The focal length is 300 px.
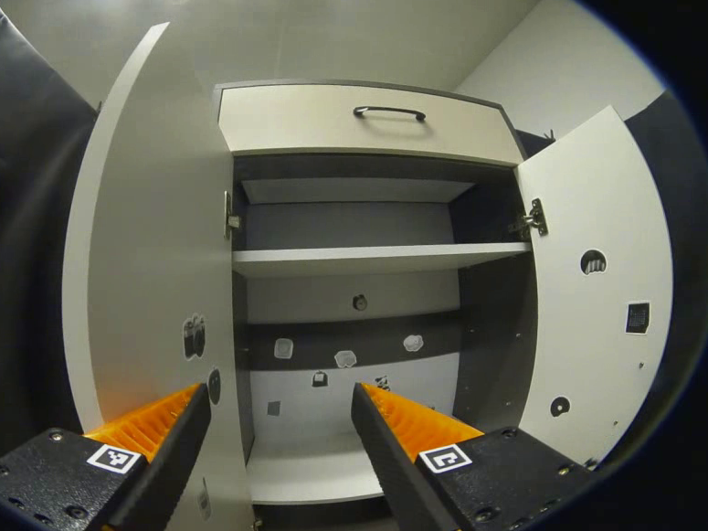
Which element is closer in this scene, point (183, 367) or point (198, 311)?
point (183, 367)

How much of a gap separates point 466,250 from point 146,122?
42.7 cm

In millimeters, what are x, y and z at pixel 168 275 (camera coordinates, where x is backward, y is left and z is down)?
(-153, 113, 8)

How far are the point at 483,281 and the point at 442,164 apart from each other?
0.301 m

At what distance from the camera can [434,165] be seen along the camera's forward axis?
42.0 centimetres

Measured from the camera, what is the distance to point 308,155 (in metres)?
0.354

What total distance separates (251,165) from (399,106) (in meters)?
0.248

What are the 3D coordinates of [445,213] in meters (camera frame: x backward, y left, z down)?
(-0.678, -0.226, -0.138)

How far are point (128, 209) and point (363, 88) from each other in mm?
408

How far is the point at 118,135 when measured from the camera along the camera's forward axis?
0.309ft

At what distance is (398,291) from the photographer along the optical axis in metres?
0.637

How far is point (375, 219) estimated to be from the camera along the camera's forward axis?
0.635 meters

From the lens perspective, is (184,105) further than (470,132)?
No

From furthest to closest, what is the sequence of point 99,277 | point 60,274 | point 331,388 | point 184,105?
point 331,388 → point 60,274 → point 184,105 → point 99,277

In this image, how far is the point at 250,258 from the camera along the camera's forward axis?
34.0 centimetres

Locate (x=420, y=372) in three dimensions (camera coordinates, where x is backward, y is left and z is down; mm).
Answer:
(-626, -166, 275)

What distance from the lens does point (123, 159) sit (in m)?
0.102

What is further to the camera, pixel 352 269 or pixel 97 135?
pixel 352 269

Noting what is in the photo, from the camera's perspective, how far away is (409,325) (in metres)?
0.637

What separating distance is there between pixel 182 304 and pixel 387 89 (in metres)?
0.449

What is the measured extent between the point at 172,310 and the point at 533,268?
1.665 feet

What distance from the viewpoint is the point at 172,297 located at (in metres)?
0.157

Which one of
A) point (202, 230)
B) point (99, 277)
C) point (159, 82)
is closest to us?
point (99, 277)
